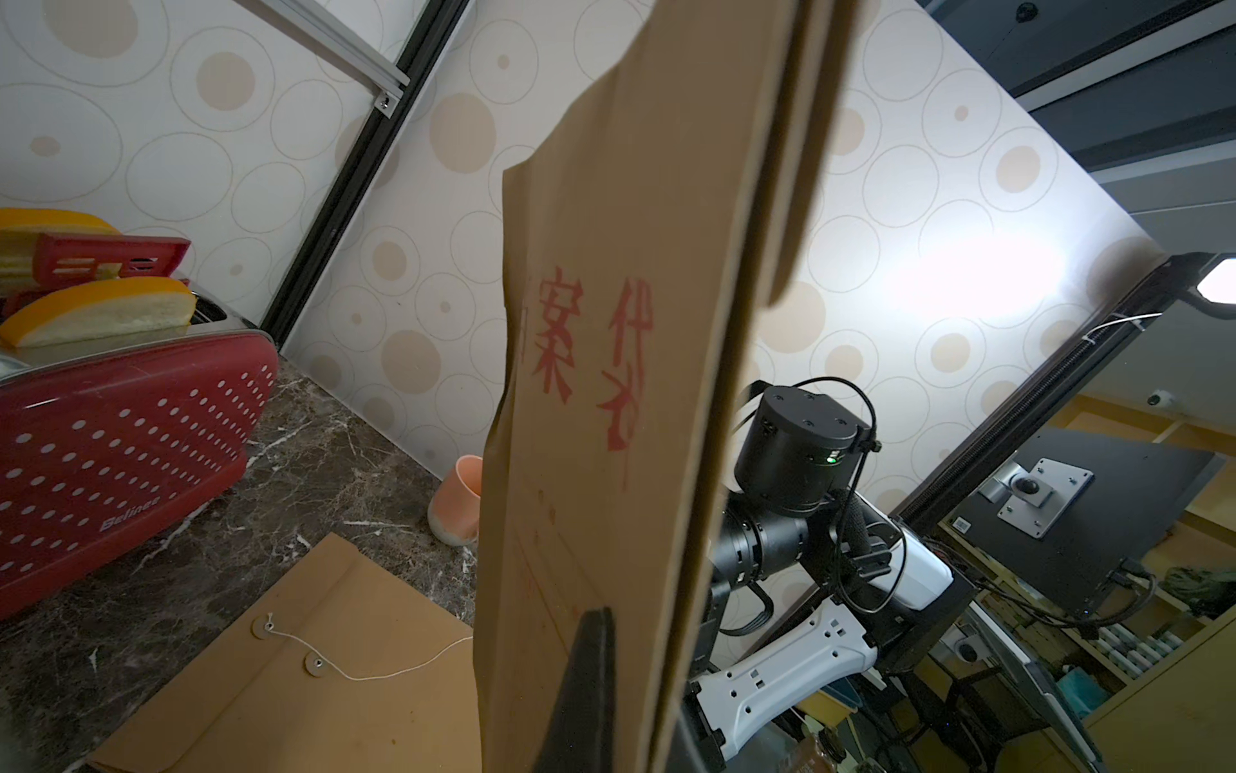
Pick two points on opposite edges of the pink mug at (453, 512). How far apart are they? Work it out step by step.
Actual size ~ 11.3 cm
Endpoints: (451, 545), (457, 460)
Apparent size = sqrt((457 - 451)**2 + (545 - 460)**2) = 85 px
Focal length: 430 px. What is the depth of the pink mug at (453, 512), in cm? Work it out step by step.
Distance = focal length * actual size / apparent size = 430 * 11.3 / 85 = 57.2 cm
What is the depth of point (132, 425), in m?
0.298
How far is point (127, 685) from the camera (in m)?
0.315
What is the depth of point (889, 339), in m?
0.679
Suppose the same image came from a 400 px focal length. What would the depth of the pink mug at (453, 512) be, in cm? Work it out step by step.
Distance = focal length * actual size / apparent size = 400 * 11.3 / 85 = 53.2 cm
